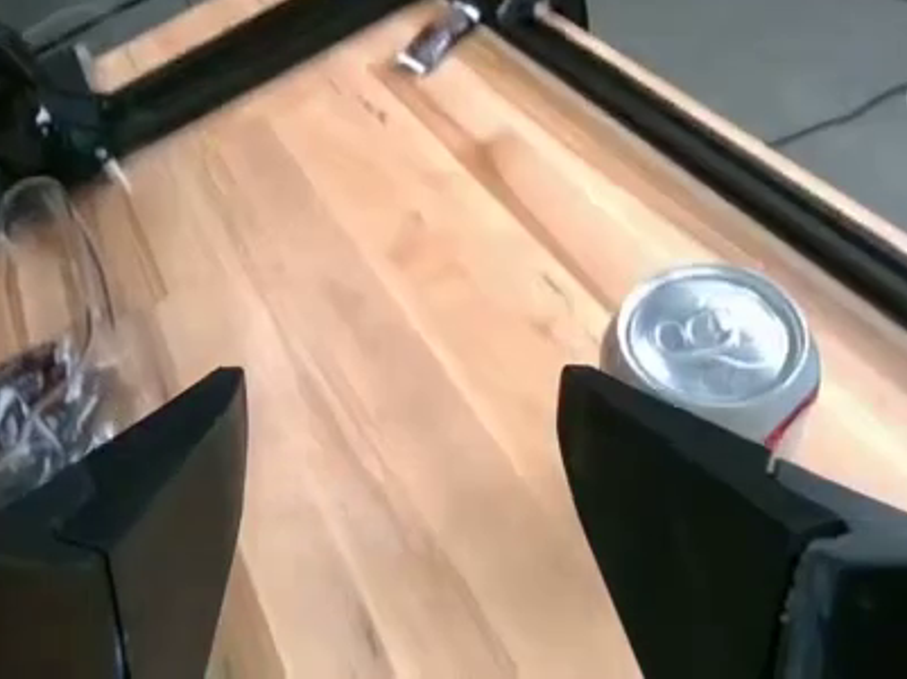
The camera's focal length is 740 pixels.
How far would the fingers have to move in a straight line to touch the can? No need to be exact.
Answer:
15 centimeters
